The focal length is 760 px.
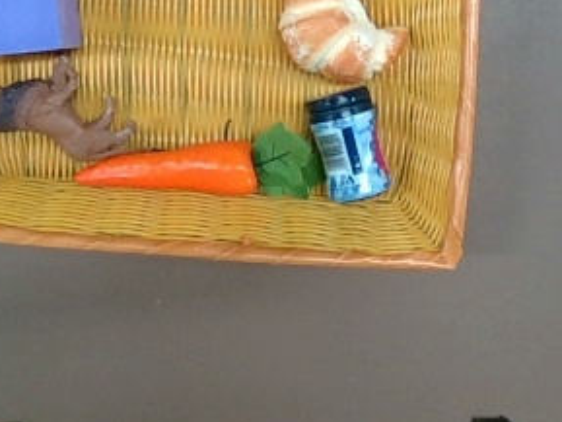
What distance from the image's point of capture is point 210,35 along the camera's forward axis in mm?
573

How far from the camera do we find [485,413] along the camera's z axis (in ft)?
2.074

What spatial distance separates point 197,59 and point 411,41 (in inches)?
6.49

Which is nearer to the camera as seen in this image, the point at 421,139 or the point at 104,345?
the point at 421,139

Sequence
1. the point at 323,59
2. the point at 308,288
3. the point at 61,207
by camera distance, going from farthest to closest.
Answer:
1. the point at 308,288
2. the point at 61,207
3. the point at 323,59

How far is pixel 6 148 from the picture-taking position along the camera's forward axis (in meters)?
0.594

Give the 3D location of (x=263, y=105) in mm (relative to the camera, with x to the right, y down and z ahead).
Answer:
(-14, -82, 584)

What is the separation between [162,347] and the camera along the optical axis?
62.9cm

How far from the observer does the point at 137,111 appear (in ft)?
1.931

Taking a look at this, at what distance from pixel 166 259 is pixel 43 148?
0.130 metres

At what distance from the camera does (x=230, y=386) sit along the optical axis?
0.634 meters

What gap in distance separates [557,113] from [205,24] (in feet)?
0.926

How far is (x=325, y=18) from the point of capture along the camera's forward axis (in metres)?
0.527

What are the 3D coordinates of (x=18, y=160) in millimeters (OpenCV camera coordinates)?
(-207, -41, 597)

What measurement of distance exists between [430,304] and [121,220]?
0.254 m

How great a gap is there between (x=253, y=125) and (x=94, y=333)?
0.216 metres

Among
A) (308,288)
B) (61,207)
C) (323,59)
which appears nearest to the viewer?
(323,59)

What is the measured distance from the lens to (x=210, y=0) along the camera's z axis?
1.862ft

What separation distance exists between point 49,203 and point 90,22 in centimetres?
14.2

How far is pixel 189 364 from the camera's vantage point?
0.632 m

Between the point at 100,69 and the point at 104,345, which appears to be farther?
the point at 104,345

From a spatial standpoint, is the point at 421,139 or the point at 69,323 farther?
the point at 69,323

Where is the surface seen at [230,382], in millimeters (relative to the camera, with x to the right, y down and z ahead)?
(-42, 140, 634)
